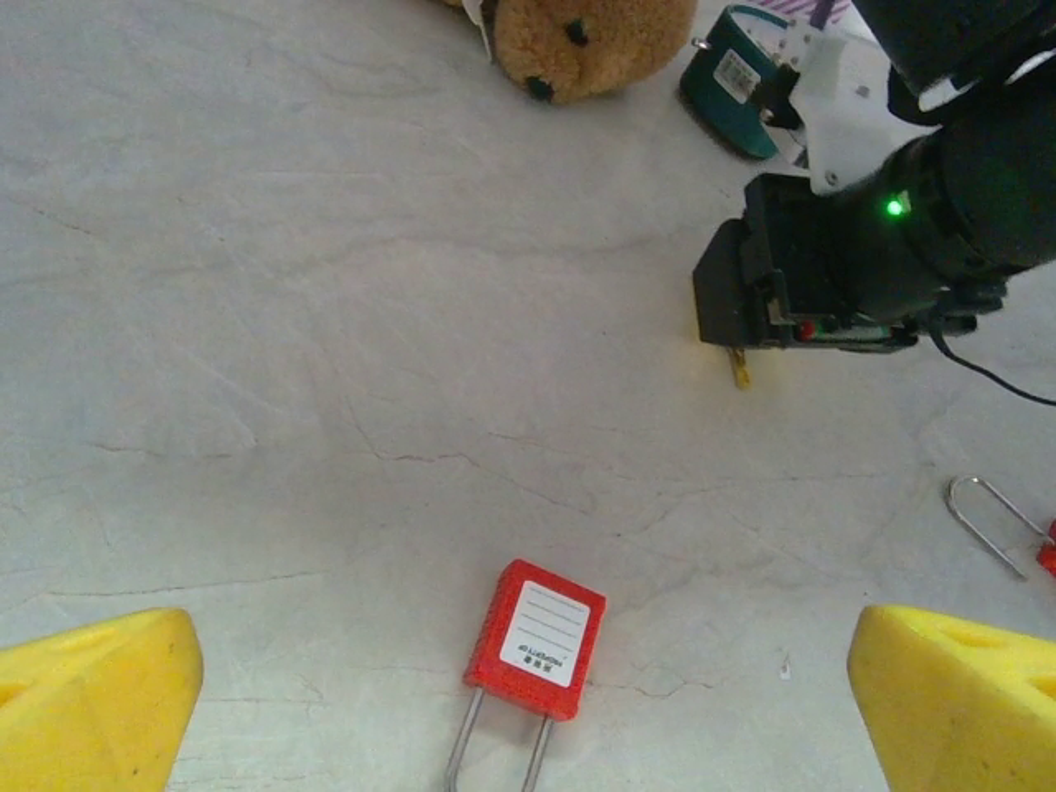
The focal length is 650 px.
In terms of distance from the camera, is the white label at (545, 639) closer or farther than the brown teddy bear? Closer.
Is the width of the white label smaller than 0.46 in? No.
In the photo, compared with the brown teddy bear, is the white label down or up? Down.
